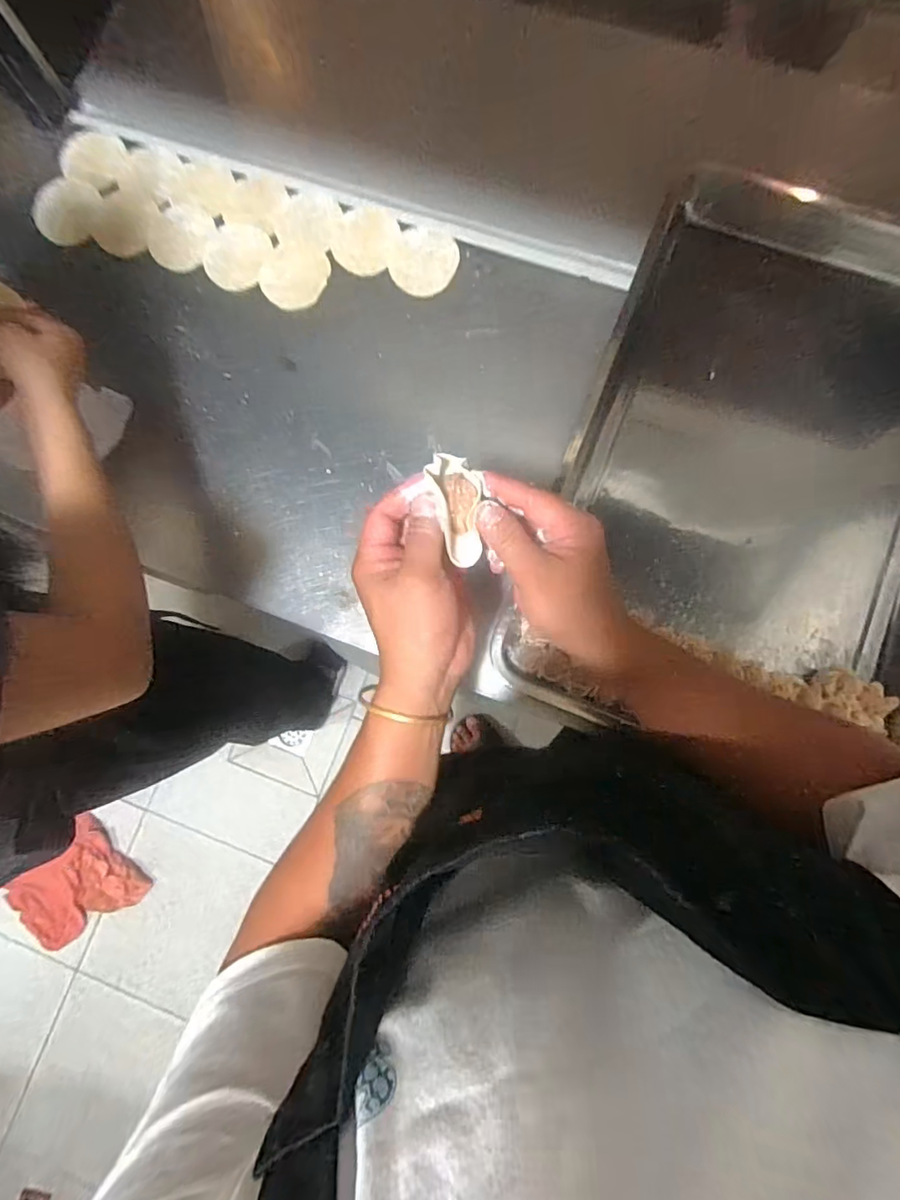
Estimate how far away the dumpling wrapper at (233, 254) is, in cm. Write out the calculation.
Edges: (204, 252), (272, 252)
Real span ≈ 8.0 cm
Span in the image = 272 − 204 = 68 px
Focal length ≈ 540 px
Distance = focal length × real span ÷ span in the image = 540 × 8.0 ÷ 68 = 63.5 cm
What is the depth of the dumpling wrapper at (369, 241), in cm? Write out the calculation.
Edges: (364, 205), (364, 277)
Real span ≈ 8.4 cm
Span in the image = 277 − 205 = 72 px
Distance = focal length × real span ÷ span in the image = 540 × 8.4 ÷ 72 = 63.0 cm
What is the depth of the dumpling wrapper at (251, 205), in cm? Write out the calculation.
Edges: (232, 190), (282, 210)
Real span ≈ 6.5 cm
Span in the image = √((282 − 232)² + (210 − 190)²) = 54 px
Distance = focal length × real span ÷ span in the image = 540 × 6.5 ÷ 54 = 65.0 cm
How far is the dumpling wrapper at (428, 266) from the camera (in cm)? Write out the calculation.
Edges: (423, 225), (423, 298)
Real span ≈ 8.5 cm
Span in the image = 298 − 225 = 73 px
Distance = focal length × real span ÷ span in the image = 540 × 8.5 ÷ 73 = 62.9 cm
